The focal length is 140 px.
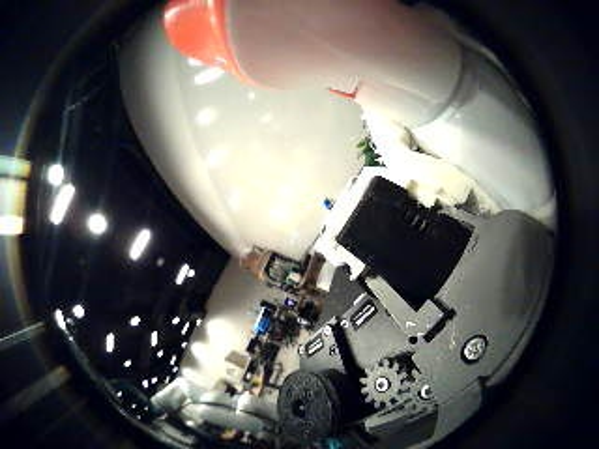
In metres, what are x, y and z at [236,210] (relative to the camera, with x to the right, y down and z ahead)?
(-0.800, -0.148, 1.784)

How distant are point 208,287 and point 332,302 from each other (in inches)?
259.29

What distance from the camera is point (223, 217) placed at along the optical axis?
2252 mm

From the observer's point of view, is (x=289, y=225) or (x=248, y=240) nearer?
(x=289, y=225)

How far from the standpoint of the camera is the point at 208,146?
101.0 centimetres

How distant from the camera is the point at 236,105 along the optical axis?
63.2 cm

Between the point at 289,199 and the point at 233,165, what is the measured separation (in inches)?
22.29

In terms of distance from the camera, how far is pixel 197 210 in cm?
276.6

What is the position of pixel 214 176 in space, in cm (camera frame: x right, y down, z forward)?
(-90.4, -48.9, 136.9)

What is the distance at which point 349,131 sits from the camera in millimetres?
565

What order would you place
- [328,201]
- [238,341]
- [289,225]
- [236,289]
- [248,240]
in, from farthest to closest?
[236,289], [238,341], [248,240], [289,225], [328,201]

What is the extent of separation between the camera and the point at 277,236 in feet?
6.360

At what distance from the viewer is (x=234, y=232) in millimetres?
2645

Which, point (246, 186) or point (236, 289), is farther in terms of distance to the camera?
point (236, 289)

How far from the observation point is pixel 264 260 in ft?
7.928

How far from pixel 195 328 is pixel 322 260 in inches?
268.60

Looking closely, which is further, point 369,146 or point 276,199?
point 276,199

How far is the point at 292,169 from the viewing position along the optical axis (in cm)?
90.6

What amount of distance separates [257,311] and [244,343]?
143.1 cm

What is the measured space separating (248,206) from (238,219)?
552 millimetres

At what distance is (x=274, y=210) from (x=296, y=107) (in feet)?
3.238

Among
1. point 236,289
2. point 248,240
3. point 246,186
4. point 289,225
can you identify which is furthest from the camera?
point 236,289

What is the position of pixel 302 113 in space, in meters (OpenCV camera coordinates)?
(0.023, -0.519, 0.574)
